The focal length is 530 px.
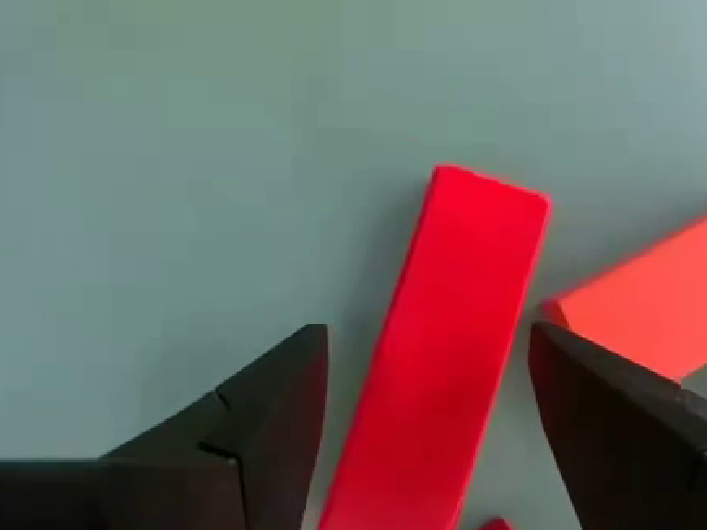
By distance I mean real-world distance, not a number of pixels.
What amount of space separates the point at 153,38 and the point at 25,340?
3.45 inches

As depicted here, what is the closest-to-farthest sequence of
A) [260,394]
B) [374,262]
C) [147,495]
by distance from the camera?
[147,495] < [260,394] < [374,262]

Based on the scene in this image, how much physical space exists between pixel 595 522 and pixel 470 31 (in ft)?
0.402

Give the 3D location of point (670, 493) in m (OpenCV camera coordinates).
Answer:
(0.039, 0.028, 0.062)

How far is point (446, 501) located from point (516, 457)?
30 millimetres

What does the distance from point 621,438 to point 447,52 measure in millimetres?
110

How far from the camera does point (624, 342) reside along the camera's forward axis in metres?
0.118

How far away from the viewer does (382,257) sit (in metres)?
0.138

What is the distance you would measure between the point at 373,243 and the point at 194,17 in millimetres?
80

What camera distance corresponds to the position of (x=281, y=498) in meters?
0.075

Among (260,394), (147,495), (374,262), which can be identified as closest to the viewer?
(147,495)

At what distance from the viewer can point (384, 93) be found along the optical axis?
0.143 m

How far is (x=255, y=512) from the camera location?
0.213 feet

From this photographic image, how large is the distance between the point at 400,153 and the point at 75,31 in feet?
0.316

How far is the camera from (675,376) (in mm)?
115

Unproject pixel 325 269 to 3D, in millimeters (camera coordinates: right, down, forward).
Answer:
(-7, 1, 139)

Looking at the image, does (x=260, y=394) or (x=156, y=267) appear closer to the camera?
(x=260, y=394)

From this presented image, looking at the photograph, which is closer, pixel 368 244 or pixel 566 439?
pixel 566 439

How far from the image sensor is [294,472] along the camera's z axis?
8.1 centimetres

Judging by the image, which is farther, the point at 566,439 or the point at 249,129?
the point at 249,129

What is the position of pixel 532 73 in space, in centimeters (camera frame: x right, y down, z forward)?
(4.9, -5.2, 14.1)

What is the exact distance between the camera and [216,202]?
0.143m

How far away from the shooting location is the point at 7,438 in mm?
141
